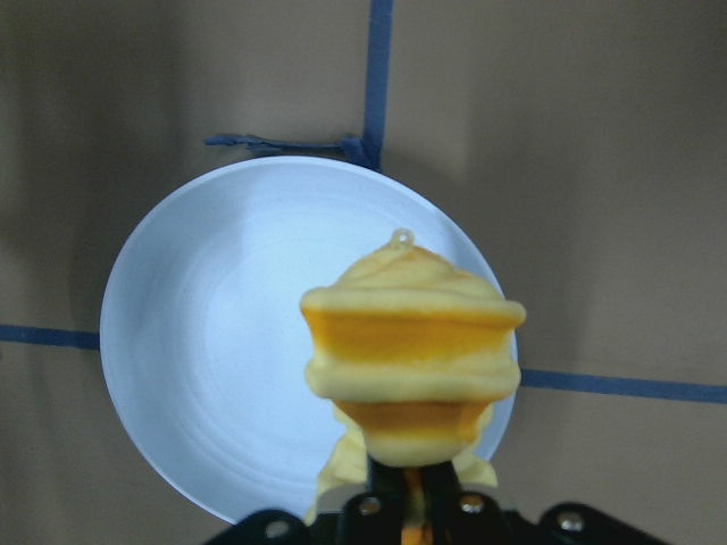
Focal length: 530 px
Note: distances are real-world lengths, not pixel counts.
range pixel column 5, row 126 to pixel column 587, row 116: 279 mm
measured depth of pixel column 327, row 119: 247 mm
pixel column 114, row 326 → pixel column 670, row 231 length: 270 mm
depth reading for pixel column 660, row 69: 229 mm
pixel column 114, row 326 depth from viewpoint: 258 mm
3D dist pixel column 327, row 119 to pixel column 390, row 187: 48 mm
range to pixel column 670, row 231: 247 mm
